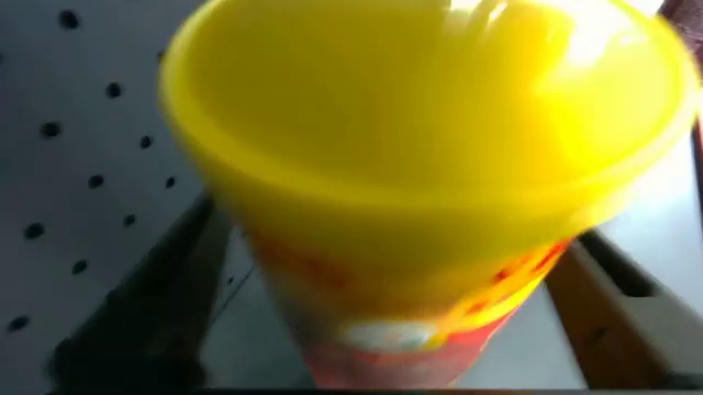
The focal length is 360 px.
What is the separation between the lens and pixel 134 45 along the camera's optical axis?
0.476 feet

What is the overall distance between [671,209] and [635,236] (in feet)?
0.153

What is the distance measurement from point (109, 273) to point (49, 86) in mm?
85

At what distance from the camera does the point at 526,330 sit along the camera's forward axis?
228 millimetres

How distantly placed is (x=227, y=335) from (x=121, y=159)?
136 millimetres

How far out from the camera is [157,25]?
0.151 m

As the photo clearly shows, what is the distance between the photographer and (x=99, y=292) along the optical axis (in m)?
0.165

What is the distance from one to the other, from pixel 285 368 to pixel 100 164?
15.3 cm

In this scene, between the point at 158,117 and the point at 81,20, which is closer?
the point at 81,20

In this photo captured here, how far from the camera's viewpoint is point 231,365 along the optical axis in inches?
8.88

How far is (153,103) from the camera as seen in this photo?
0.160 meters

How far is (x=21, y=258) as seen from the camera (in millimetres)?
133

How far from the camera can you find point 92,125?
0.460ft

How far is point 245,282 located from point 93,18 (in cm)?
18.2

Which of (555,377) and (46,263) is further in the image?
(555,377)

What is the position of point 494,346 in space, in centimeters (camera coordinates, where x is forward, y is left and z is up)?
(22.4, -8.9, -8.9)

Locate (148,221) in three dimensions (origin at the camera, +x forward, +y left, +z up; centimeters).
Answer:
(17.6, 9.9, -0.9)

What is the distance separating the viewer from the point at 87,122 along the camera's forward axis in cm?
13.8

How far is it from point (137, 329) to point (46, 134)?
101 mm

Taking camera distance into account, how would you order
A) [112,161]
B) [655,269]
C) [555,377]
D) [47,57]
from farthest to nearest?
[655,269] > [555,377] > [112,161] > [47,57]

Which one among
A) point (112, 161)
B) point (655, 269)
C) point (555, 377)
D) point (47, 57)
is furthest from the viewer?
point (655, 269)

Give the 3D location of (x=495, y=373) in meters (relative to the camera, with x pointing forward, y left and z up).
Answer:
(0.214, -0.086, -0.102)

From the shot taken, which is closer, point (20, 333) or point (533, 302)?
point (20, 333)
